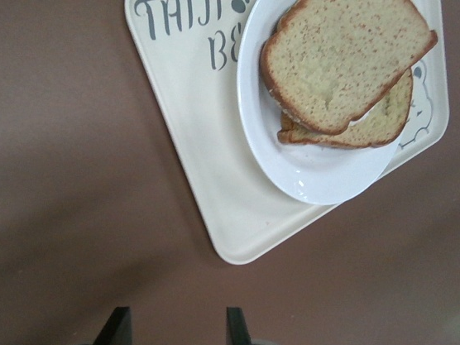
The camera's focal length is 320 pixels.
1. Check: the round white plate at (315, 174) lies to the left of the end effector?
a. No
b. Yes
a.
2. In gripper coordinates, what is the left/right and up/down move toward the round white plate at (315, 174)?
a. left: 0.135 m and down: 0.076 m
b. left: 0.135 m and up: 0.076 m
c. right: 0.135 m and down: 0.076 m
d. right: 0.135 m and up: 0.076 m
d.
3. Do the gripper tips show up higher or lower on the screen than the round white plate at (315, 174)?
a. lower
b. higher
a.
